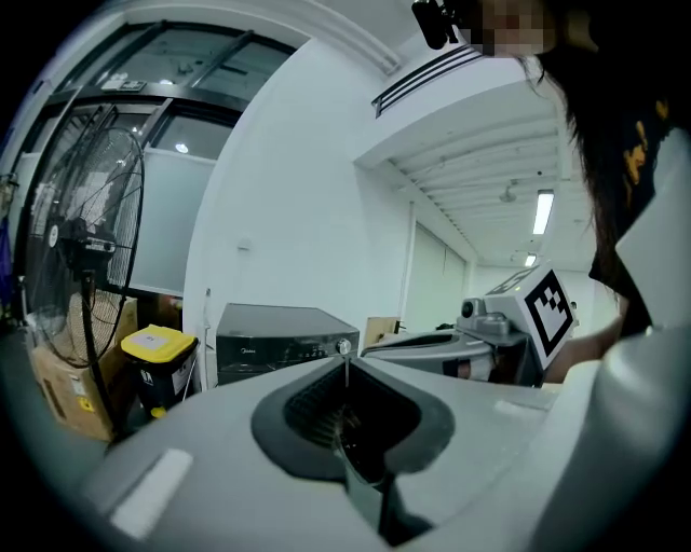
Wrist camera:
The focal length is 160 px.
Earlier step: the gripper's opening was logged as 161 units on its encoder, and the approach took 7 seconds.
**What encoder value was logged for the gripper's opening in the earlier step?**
The logged encoder value was 161 units.

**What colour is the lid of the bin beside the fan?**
The lid of the bin is yellow.

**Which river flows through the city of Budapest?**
The Danube.

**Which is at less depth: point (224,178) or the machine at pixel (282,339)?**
machine at pixel (282,339)

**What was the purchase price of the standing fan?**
The photo cannot tell.

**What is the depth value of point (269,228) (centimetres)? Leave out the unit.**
113

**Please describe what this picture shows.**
A wide-angle view from a gripper shows a white-walled indoor room with a dark front-panelled appliance, a large standing fan, a lidded bin, cardboard boxes, and a person at the right beside a device bearing a square black-and-white marker.

